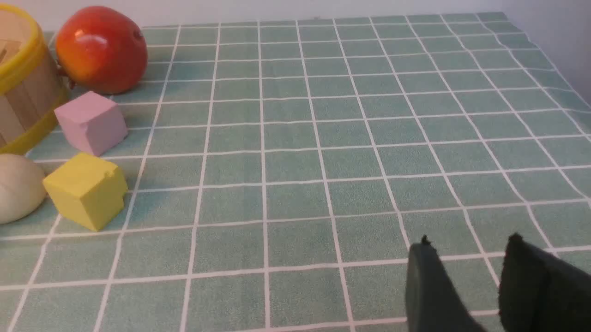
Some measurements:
The surface at (298, 81) — depth, in inches?
17.3 inches
How far is the off-white bun at (16, 187) away from the surface at (109, 239), in inches?
2.8 inches
Say the depth of the off-white bun at (16, 187). In inches, please.
11.0 inches
Compute the depth of the surface at (509, 188) in camera coordinates. In inches, please.
12.7 inches
